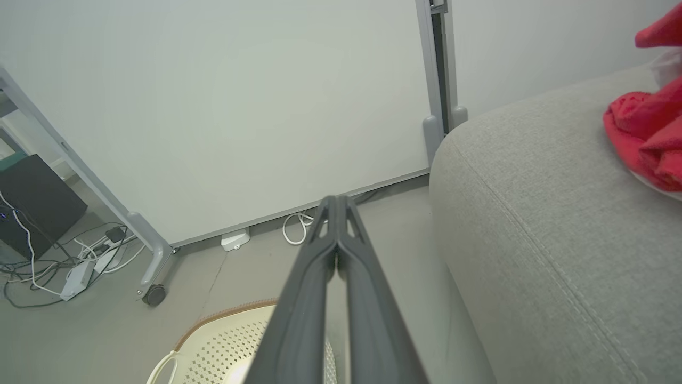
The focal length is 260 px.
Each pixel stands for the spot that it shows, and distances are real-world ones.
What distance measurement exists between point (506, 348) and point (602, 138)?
23.3cm

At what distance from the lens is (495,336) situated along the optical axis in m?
0.277

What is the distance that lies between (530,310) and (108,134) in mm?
943

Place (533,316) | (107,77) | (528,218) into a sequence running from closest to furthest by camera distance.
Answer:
(533,316) → (528,218) → (107,77)

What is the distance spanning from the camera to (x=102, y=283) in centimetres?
100.2

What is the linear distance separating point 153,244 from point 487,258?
39.56 inches

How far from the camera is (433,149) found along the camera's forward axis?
749mm

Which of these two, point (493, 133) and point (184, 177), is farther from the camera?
point (184, 177)

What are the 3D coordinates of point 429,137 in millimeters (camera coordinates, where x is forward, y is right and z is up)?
(731, 253, 149)

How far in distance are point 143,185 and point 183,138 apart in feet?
0.745

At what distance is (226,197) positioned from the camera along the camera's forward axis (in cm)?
81.2

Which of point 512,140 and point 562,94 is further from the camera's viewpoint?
point 562,94

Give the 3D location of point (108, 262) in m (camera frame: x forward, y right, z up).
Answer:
(1.080, -0.992, -0.310)

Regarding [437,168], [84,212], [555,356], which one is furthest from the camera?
[84,212]

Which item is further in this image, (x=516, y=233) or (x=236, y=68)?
(x=236, y=68)

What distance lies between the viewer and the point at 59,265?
1.217 meters

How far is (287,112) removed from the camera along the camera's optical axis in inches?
26.43

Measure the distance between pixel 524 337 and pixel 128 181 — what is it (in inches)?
38.31

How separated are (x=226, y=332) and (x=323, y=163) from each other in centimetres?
47.4

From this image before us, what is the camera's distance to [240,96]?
2.106 ft

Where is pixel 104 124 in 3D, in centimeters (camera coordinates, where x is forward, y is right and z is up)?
(66.1, -61.9, 17.3)

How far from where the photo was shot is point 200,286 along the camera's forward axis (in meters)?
0.812

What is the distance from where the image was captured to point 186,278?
86.2 cm
